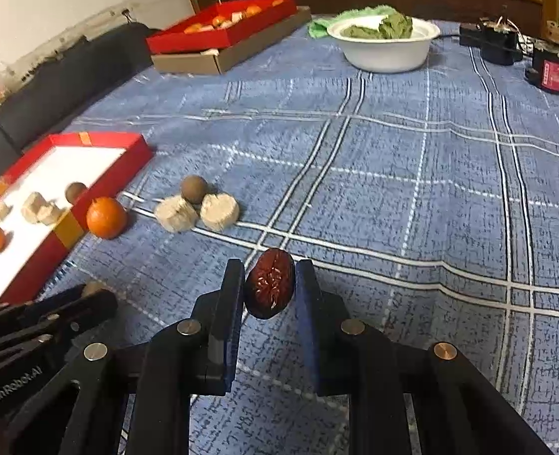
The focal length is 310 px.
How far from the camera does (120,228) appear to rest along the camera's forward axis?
0.228 metres

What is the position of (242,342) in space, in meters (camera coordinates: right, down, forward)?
(-0.019, 0.061, 0.153)

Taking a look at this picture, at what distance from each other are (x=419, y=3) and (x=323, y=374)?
32.92 inches

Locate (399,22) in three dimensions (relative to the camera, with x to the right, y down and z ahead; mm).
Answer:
(160, -260, 310)

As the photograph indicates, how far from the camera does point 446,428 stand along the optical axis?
46mm

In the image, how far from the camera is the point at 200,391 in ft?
0.222

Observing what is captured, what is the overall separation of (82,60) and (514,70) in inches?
57.65

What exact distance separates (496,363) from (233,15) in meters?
0.633

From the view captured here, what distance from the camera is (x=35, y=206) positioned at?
255 millimetres

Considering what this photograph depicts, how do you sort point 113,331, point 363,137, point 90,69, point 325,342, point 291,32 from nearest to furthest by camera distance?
1. point 325,342
2. point 113,331
3. point 363,137
4. point 291,32
5. point 90,69

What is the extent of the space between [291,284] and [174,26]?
0.676 m

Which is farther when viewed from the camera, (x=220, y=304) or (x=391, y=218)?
(x=391, y=218)

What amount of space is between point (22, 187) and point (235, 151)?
1.164 feet

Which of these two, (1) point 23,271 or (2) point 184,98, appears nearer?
(1) point 23,271

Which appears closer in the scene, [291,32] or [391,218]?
[391,218]

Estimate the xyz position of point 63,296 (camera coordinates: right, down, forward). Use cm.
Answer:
(-14.2, 5.0, 16.3)

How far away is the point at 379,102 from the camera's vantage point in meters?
0.283

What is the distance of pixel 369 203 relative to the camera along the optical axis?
200 millimetres

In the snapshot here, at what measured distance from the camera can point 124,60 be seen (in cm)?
109.7

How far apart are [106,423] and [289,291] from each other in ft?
0.268

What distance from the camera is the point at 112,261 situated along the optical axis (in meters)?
0.211

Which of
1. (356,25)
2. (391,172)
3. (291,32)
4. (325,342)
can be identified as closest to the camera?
(325,342)

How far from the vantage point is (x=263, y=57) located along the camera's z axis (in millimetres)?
457
